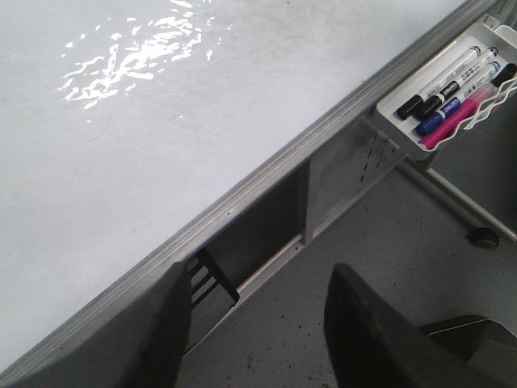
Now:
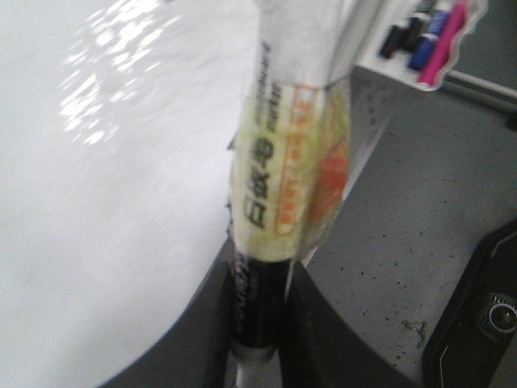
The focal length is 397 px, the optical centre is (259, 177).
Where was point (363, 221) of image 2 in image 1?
[317, 276]
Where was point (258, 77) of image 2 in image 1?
moved
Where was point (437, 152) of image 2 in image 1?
[401, 238]
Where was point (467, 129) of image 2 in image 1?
[432, 228]
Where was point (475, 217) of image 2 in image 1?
[416, 307]
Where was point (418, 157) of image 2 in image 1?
[383, 236]
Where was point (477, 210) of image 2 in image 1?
[419, 301]
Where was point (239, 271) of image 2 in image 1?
moved
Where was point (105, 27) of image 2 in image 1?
out of view
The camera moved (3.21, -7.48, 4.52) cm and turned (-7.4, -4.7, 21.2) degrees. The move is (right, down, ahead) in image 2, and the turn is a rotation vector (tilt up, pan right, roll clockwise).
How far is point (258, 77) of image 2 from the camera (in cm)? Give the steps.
Match in image 1: it moved, so can't triangulate
Estimated depth ≈ 7.5 cm
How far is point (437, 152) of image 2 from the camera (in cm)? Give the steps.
Match in image 1: (401, 238)
Lens distortion: small
Without the rotation = (401, 238) rotated by (7.4, 4.7, -21.2) degrees = (441, 125)
Disparity in y = 125 - 152 = -27 px
Pixels from centre = 125 - 177 = -52 px
Depth = (focal length * move down - pixels from centre * move ahead) / disparity = (397 * (-7.48) - (-52) * 4.52) / (-27) = (-2969.56 - (-235.04)) / (-27) = -2734.52 / (-27) = 101.3 cm
